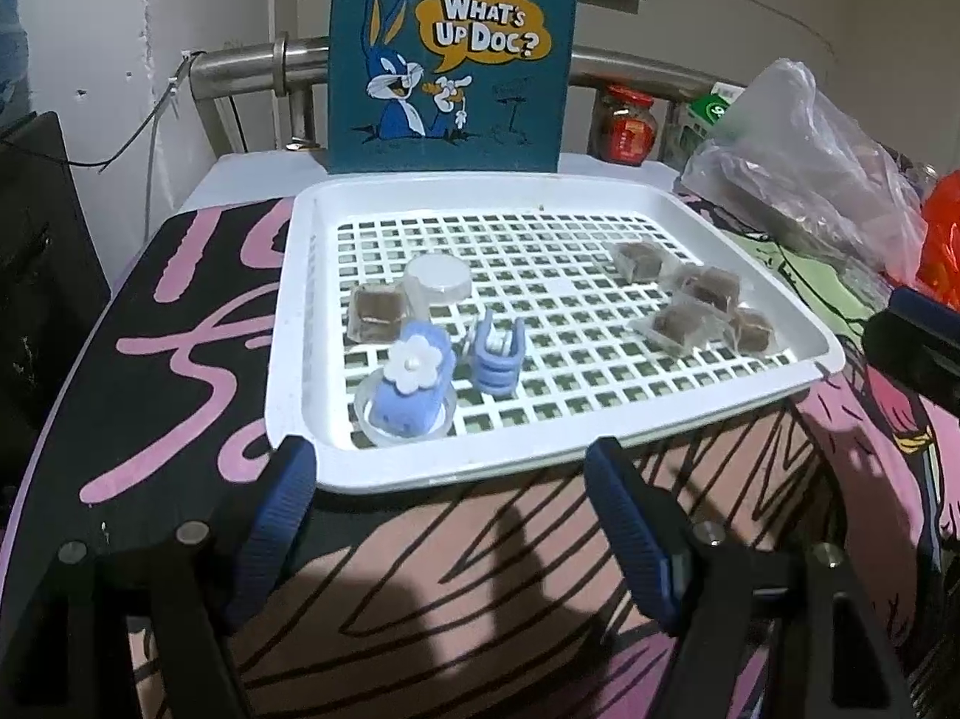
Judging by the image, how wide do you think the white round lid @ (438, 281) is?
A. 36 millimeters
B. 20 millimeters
A
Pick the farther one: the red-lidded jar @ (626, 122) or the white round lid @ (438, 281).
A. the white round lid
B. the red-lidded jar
B
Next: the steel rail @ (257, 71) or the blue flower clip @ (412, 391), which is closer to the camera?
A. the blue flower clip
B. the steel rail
A
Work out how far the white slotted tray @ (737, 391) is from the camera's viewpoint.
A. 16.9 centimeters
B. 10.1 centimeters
A
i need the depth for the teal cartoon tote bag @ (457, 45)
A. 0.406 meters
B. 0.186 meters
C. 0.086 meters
A
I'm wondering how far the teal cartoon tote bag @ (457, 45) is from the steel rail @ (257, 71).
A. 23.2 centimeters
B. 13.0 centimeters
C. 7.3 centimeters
A
